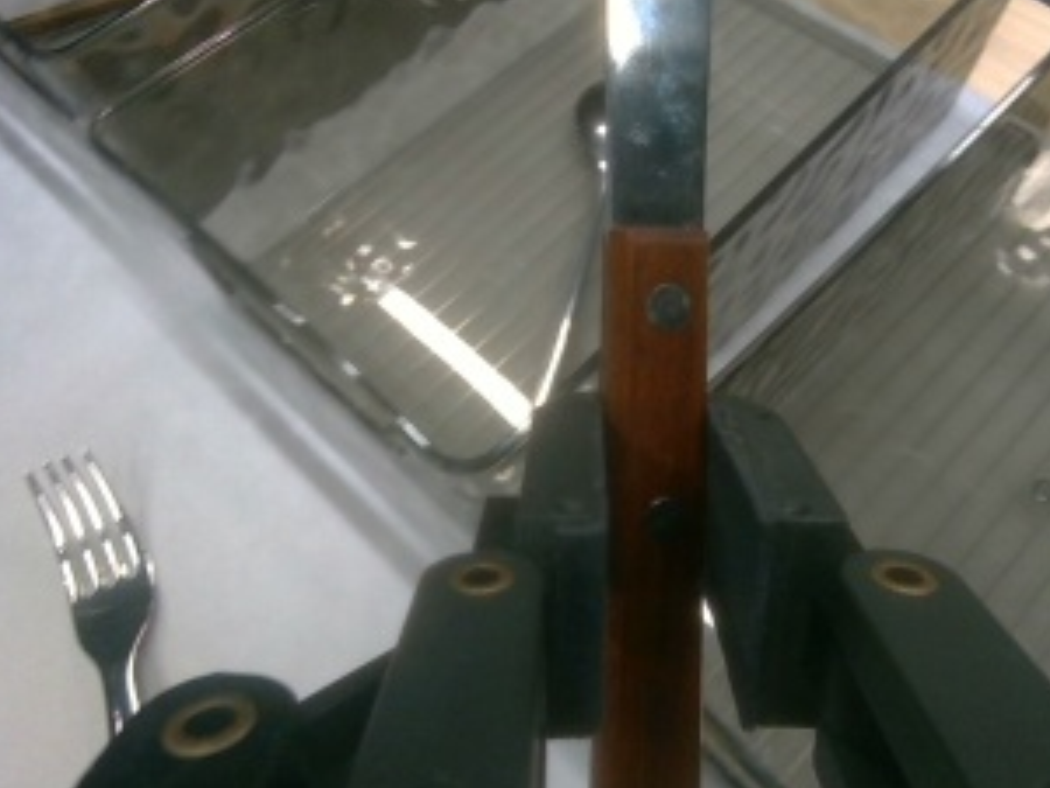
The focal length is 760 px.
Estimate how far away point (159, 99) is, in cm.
21.4
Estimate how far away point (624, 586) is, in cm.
8.6
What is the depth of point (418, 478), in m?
0.24
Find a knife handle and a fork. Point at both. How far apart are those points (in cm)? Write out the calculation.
Knife handle: pixel (652, 341), depth ≈ 8.1 cm
Fork: pixel (103, 558), depth ≈ 23.1 cm
Gap across the image ≈ 16.3 cm
Depth gap = 23.1 - 8.1 = 15.0 cm
Straight-line distance = √(gap across the image² + depth gap²) = √(16.3² + 15.0²) = 22.2 cm
